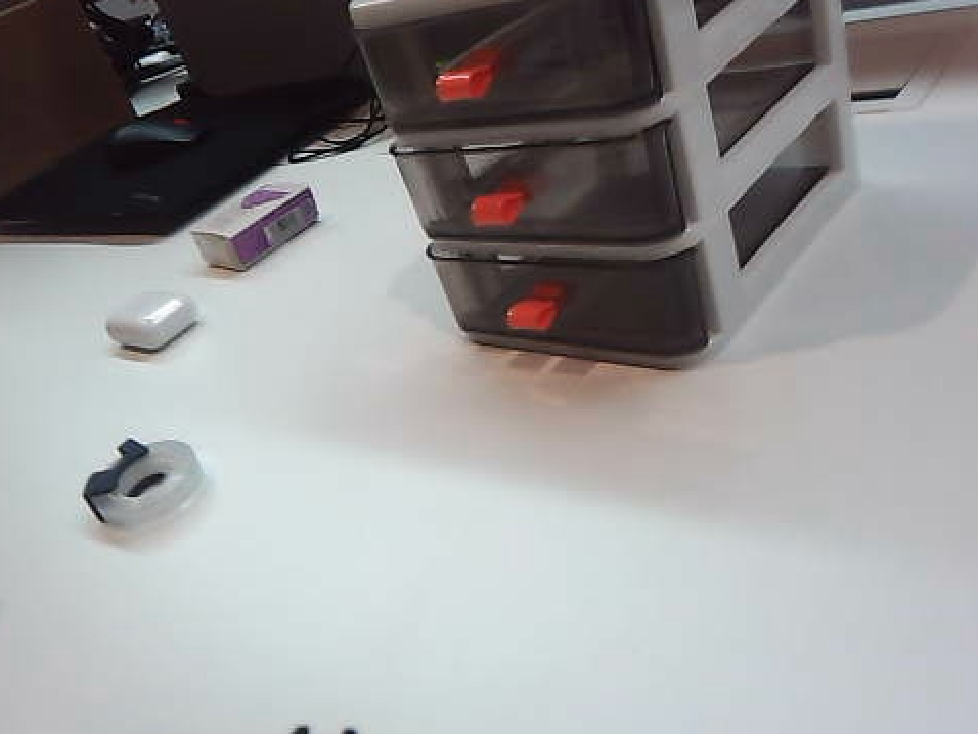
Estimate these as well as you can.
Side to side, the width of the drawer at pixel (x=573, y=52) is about 0.038 metres.
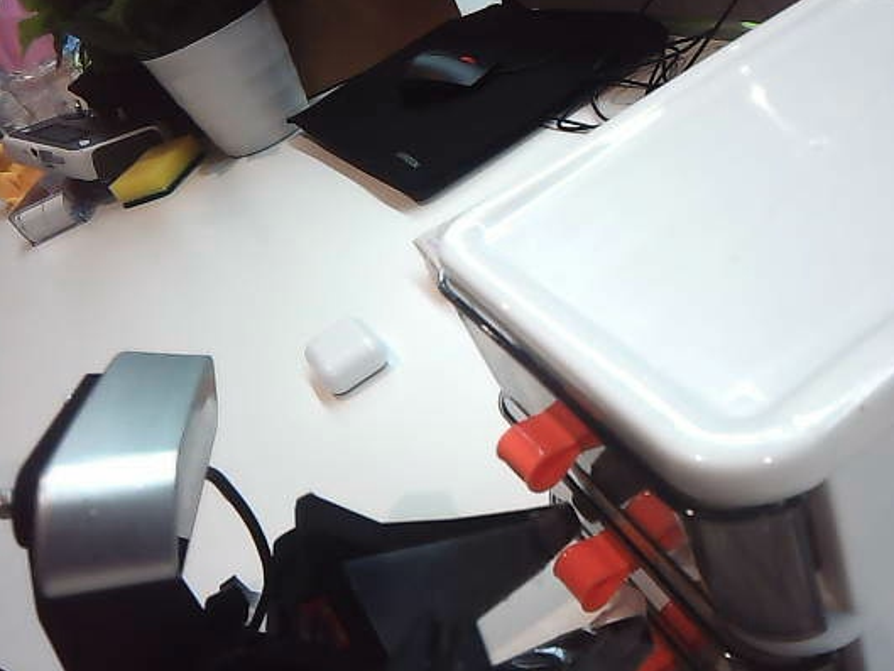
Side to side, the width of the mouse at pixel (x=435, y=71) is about 0.043 metres.
